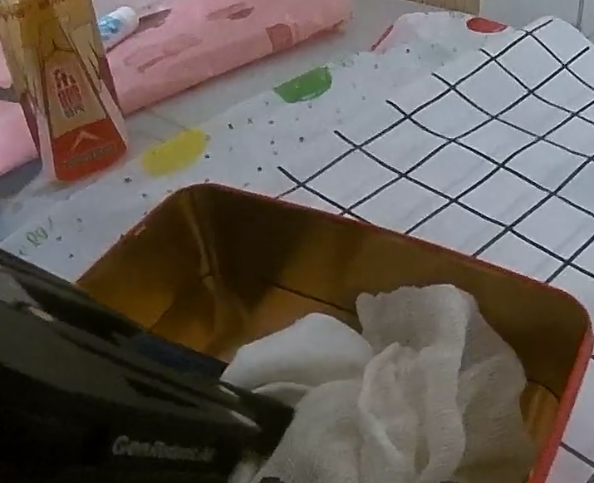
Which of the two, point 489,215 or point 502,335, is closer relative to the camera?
point 502,335

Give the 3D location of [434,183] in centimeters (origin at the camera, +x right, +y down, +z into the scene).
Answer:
(8.1, -3.6, 36.3)

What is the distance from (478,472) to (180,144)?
0.31m

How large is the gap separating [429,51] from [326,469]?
431 millimetres

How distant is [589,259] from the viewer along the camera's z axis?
0.30 m

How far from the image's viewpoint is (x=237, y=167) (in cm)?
40.1

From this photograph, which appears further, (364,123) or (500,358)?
(364,123)

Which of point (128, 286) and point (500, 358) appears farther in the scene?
point (128, 286)

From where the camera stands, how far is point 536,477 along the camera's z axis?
14.5 centimetres

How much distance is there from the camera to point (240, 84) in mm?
496

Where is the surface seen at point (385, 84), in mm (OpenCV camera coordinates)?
(65, -123, 467)

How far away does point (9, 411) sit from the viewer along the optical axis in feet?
0.31

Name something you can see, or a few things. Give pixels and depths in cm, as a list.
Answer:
- gauze cloth (418, 382): 16.6 cm

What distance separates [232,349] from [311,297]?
0.146 ft

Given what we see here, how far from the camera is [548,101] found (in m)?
0.42

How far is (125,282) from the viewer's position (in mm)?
256

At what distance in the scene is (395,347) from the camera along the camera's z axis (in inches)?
7.78

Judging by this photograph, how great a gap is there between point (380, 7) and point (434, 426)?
540mm
